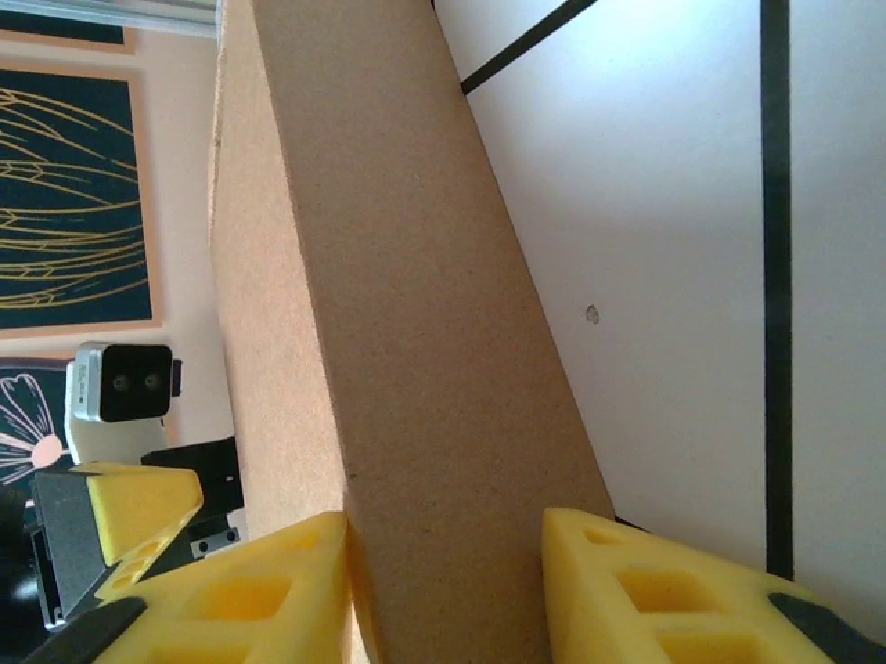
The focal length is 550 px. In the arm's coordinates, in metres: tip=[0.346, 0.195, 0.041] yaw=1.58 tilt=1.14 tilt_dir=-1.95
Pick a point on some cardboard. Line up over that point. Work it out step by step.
Cardboard: pixel (402, 394)
Where the gripper would land: (454, 539)
Error right in the picture ~ -0.009 m
Error up in the picture ~ 0.024 m
Picture right, in the arm's axes = (cos(yaw), sin(yaw)) = (cos(1.58), sin(1.58)) = (-0.009, 1.000)
Picture up, in the arm's axes = (-sin(yaw), cos(yaw)) = (-1.000, -0.009)
Move = error right * picture right + error up * picture up = -0.009 * (-0.009, 1.000) + 0.024 * (-1.000, -0.009) = (-0.024, -0.009) m
New position = tip + move = (0.346, 0.195) + (-0.024, -0.009) = (0.322, 0.186) m
Distance to move = sqrt((-0.024)**2 + (-0.009)**2) = 0.026 m
Lined up already (within 0.02 m)? 0.026 >= 0.02, so no
